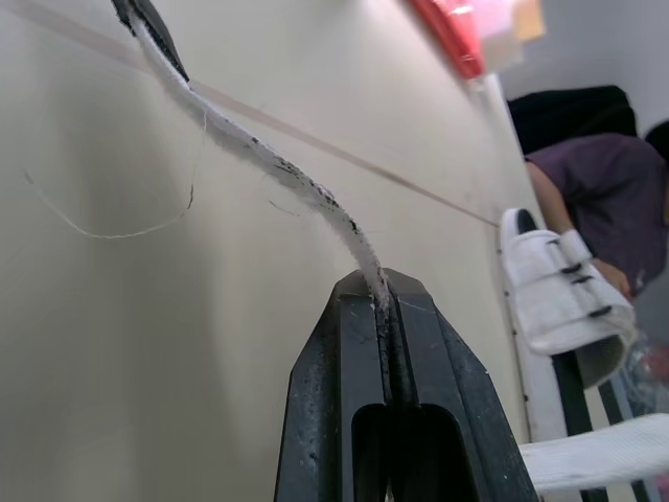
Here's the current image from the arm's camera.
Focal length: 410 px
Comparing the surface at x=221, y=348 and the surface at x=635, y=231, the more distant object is the surface at x=635, y=231.
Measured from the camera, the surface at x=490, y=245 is 35.2 cm away.
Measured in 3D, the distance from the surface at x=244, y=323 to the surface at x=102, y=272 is 3.7 cm.
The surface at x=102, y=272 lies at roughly 8.7 cm from the camera.
